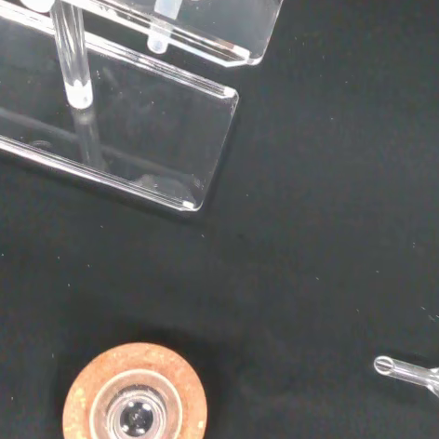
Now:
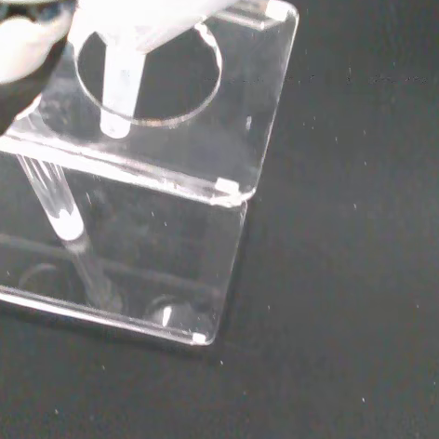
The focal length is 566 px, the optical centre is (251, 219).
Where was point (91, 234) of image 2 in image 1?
[97, 108]
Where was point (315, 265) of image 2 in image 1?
[292, 162]
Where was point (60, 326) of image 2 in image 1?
[66, 182]
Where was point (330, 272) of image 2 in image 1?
[303, 170]
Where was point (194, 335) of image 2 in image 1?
[184, 202]
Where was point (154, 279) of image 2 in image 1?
[151, 154]
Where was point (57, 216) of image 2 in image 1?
[72, 84]
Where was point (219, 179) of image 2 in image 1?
[235, 46]
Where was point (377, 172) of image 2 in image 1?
[356, 89]
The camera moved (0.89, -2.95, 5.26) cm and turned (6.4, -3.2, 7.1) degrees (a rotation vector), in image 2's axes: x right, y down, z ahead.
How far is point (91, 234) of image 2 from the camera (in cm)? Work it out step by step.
Match in image 1: (97, 108)
Lens distortion: small
With the camera's turn undone = (97, 108) rotated by (-6.4, 3.2, -7.1) degrees = (124, 191)
Parallax in y = 191 - 234 = -43 px
Pixels from centre = 191 - 219 = -28 px
Depth = (focal length * move down - pixels from centre * move ahead) / parallax = (566 * (-2.95) - (-28) * 5.26) / (-43) = (-1669.7 - (-147.28)) / (-43) = -1522.42 / (-43) = 35.4 cm
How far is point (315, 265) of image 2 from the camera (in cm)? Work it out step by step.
Match in image 1: (292, 162)
Lens distortion: small
With the camera's turn undone = (292, 162) rotated by (-6.4, 3.2, -7.1) degrees = (320, 219)
Parallax in y = 219 - 265 = -46 px
Pixels from centre = 219 - 219 = 0 px
Depth = (focal length * move down - pixels from centre * move ahead) / parallax = (566 * (-2.95) - 0 * 5.26) / (-46) = (-1669.7 - 0) / (-46) = -1669.7 / (-46) = 36.3 cm
